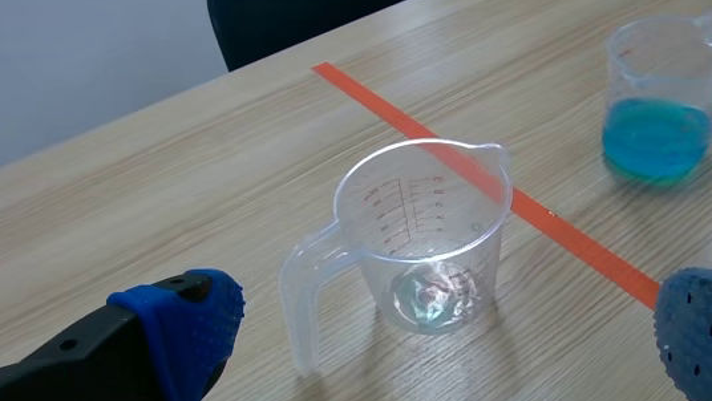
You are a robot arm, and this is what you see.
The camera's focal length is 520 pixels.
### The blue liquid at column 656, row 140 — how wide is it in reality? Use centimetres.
7.2 cm

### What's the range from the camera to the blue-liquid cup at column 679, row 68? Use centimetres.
39.5 cm

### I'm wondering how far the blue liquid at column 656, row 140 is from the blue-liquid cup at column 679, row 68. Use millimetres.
76 mm

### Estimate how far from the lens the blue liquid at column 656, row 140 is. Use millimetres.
366 mm

